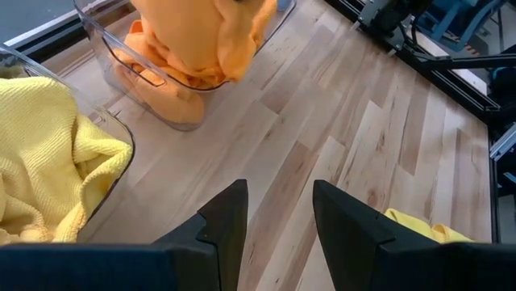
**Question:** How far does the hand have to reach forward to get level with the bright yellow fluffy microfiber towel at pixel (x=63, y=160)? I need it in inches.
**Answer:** 3.8 in.

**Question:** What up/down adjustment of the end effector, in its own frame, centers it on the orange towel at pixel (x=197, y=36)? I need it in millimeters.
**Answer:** 71 mm up.

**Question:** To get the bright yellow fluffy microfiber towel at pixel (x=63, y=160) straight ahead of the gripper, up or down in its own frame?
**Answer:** Down.

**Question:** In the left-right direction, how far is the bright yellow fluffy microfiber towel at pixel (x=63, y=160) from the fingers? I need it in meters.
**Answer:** 0.170 m left.

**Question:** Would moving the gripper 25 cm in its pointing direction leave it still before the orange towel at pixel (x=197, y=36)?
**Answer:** No.

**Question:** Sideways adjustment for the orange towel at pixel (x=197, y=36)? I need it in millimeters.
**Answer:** 72 mm left.

